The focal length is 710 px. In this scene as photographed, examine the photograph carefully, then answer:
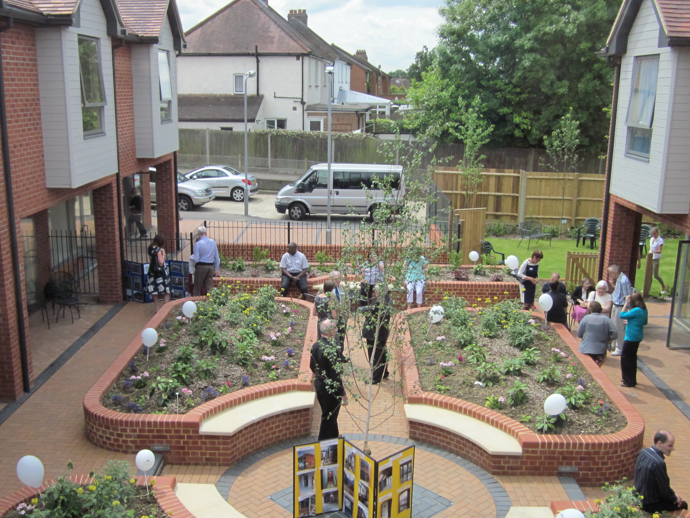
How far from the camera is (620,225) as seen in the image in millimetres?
14168

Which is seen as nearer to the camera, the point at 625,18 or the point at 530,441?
the point at 530,441

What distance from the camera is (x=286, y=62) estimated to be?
41.5 meters

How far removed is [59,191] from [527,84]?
2241 cm

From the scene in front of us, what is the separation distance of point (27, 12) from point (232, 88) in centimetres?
3249

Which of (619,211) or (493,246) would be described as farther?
(493,246)

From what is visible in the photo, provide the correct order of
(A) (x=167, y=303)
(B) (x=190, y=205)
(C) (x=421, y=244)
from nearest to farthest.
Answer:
1. (C) (x=421, y=244)
2. (A) (x=167, y=303)
3. (B) (x=190, y=205)

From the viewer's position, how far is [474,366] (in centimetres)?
1085

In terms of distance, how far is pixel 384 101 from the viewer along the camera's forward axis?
4895 cm

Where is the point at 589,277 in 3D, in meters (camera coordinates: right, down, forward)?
(5.28, 0.40, 15.72)

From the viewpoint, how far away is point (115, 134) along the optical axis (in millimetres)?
14175

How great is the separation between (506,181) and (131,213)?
45.1 feet

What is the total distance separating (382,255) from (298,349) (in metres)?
3.94

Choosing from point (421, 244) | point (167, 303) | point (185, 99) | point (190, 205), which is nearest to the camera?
point (421, 244)

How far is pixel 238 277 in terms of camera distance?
15642 millimetres

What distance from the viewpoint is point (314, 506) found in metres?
7.70

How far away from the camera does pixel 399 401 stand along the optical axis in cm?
1090

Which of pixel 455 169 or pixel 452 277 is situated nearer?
pixel 452 277

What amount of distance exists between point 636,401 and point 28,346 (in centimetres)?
930

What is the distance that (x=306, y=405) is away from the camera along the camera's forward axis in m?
9.47

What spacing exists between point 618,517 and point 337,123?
40.6 meters

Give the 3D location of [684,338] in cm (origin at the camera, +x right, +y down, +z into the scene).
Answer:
(636, 151, 1373)

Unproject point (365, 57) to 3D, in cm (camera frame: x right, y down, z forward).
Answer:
(212, -2150, 7680)
